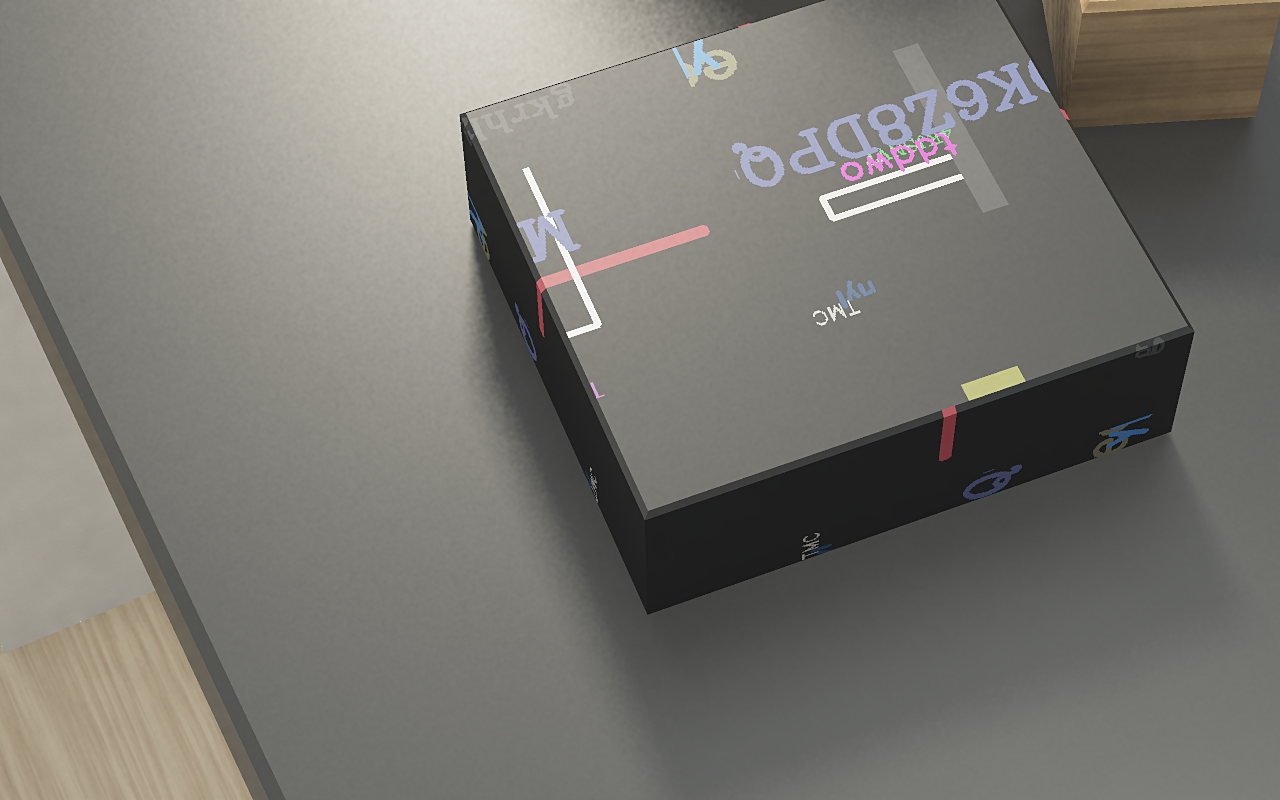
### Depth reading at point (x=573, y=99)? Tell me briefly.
Point (x=573, y=99) sits about 47.5 cm away.

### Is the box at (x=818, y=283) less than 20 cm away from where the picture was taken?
No

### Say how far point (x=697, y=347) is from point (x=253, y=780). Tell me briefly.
Approximately 9.0 cm.

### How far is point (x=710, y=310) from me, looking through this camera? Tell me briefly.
45.4 cm, roughly.

